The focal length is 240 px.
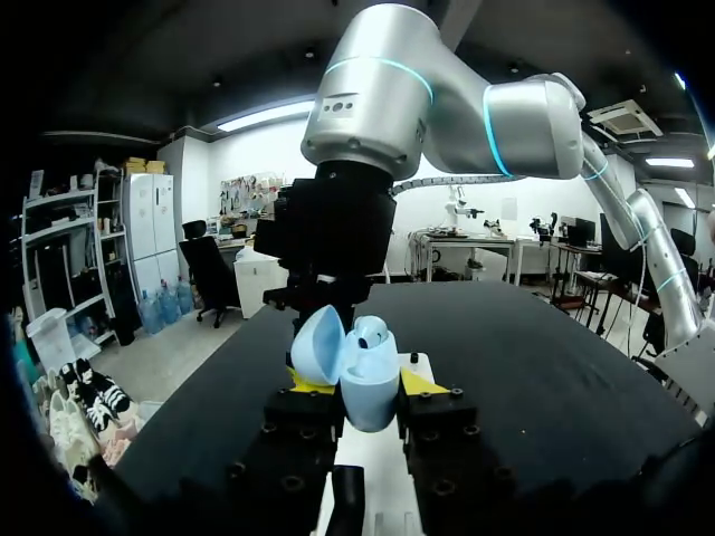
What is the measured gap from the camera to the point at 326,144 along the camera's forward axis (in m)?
0.14

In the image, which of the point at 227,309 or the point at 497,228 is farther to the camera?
the point at 227,309

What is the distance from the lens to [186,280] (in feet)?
8.26

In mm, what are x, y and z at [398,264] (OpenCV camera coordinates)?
(321, -226, 3096)

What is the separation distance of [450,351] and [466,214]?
2.56 m

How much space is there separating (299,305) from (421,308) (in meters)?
0.38

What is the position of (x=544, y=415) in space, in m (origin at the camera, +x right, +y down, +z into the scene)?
(0.186, 0.147, 0.175)

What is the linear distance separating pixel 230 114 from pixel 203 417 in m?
3.76

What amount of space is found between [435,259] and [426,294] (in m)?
2.35

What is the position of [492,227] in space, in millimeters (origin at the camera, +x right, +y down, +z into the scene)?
(1268, -580, 2261)

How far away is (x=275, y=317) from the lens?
1.494ft

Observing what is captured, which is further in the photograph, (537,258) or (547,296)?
(537,258)

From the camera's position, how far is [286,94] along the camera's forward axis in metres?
2.16

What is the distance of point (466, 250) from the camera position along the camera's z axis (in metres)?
3.05

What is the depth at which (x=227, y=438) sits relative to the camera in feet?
0.53

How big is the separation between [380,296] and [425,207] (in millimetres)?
2624

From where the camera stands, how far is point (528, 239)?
2409 millimetres

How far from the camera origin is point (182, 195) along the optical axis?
2.38 m

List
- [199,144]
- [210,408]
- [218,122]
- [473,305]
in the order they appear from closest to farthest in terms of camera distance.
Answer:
[210,408] → [473,305] → [218,122] → [199,144]

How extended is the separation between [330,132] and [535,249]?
3.84 meters

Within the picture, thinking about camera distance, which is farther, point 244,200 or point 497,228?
point 244,200

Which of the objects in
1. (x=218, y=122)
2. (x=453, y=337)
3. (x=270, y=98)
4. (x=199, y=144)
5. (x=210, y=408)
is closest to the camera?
(x=210, y=408)

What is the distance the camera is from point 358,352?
0.10 metres
